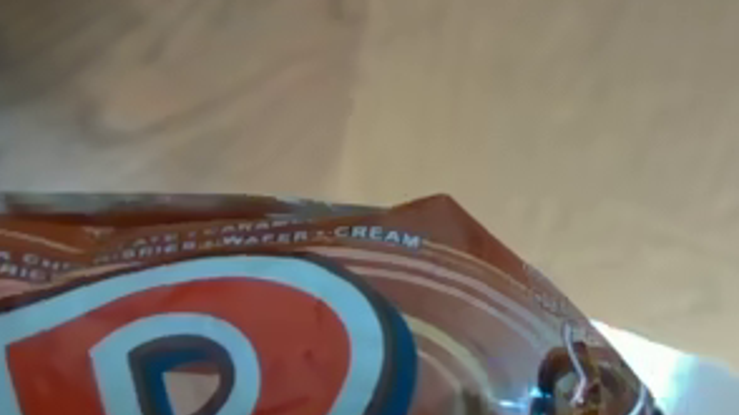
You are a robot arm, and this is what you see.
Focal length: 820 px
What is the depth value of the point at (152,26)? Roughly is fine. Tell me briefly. Along the camera's viewing axis, the point at (152,26) is 41 cm out.
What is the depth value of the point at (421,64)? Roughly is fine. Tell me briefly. Along the camera's viewing axis, the point at (421,64) is 74 cm out.
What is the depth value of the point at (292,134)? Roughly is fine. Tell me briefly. Along the camera's viewing axis, the point at (292,134) is 66 cm out.
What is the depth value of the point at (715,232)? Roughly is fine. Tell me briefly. Along the camera's viewing axis, the point at (715,232) is 70 cm out.
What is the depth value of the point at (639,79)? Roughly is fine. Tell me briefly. Along the camera's viewing axis, the point at (639,79) is 67 cm out.
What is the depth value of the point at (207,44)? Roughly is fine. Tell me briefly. Along the camera's viewing axis, the point at (207,44) is 47 cm out.
